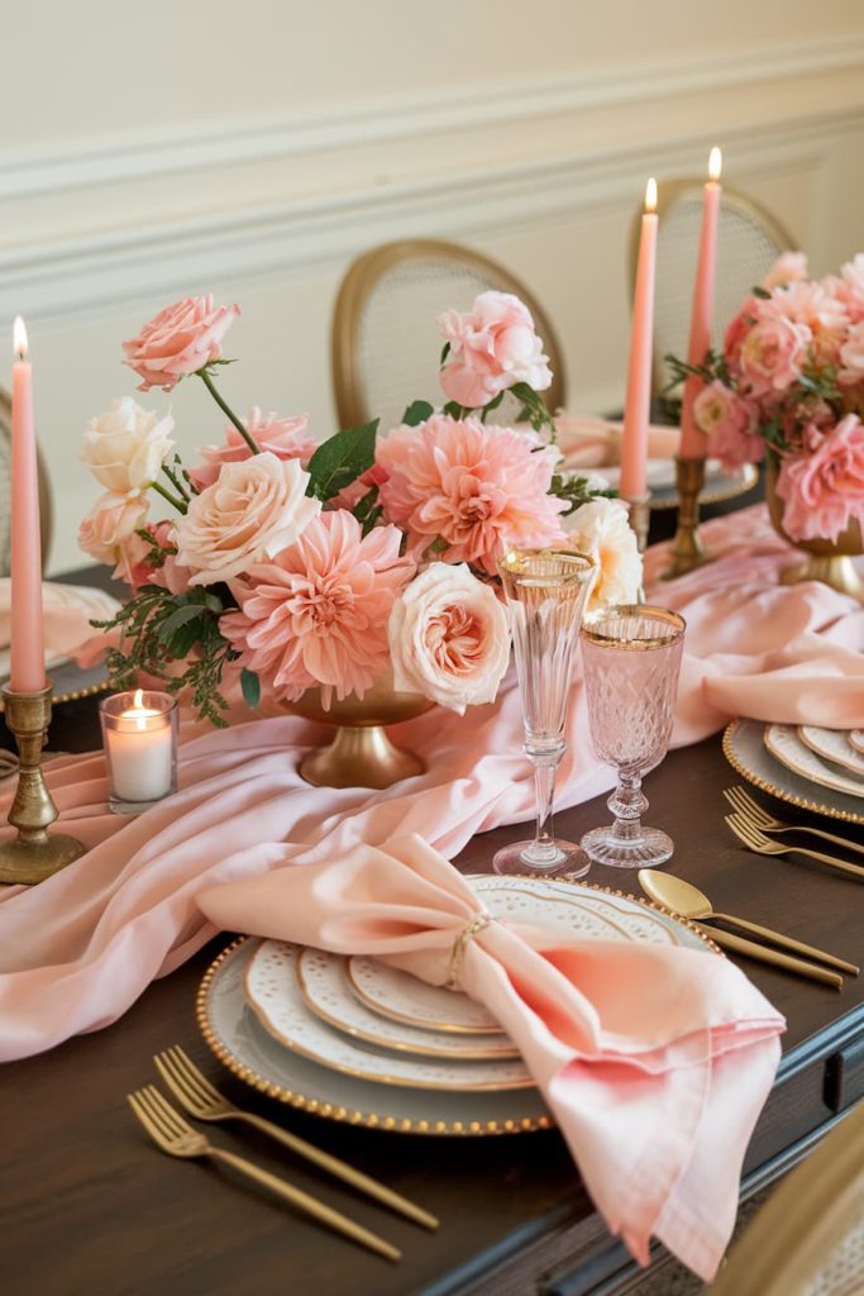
<question>Camera-to-pink flower arrangement at (329, 527) range?</question>
<answer>About 1.72 m from the camera.</answer>
<question>Can you tell how far the pink glass goblet at (544, 687) is from the camera?</question>
<answer>The camera is 1.67 m from the pink glass goblet at (544, 687).</answer>
<question>Which lies at a shorter distance from the camera: the white charger plate at (368, 1095) or the pink taper candle at (24, 530)?</question>
<answer>The white charger plate, I think.</answer>
<question>Based on this photo, what's the distance between the pink taper candle at (24, 530) and the gold-rimmed plate at (514, 909)?</question>
<answer>About 0.41 m, straight-line.</answer>
<question>Is it the pink silk napkin at (572, 1028) or the spot at (853, 754) that's farther from the camera?</question>
<answer>That would be the spot at (853, 754).</answer>
<question>Where along the depth axis is the gold-rimmed plate at (514, 909), counting from the camera?</question>
<answer>Its depth is about 1.60 m.</answer>
<question>which one is more distant the spot at (831, 480) or the spot at (812, 885)</question>
<answer>The more distant is the spot at (831, 480).</answer>
<question>What distance separates the pink flower arrangement at (329, 527) from the spot at (831, 480)?</question>
<answer>0.61 m or so.</answer>
